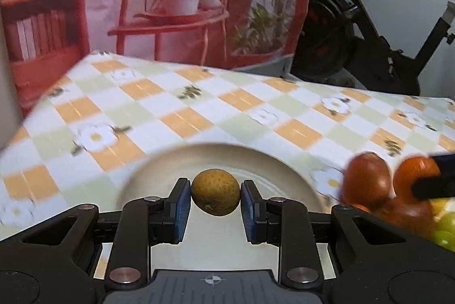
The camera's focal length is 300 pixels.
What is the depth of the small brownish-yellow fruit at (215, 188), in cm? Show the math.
Physical span ≈ 2.4 cm
Edges: (215, 169), (215, 215)
Apparent span = 215 − 169 = 46 px
Depth = focal length × physical span ÷ apparent span = 300 × 2.4 ÷ 46 = 15.7 cm
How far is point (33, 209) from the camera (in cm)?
25.5
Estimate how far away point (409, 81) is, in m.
1.148
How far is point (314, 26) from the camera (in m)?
1.418
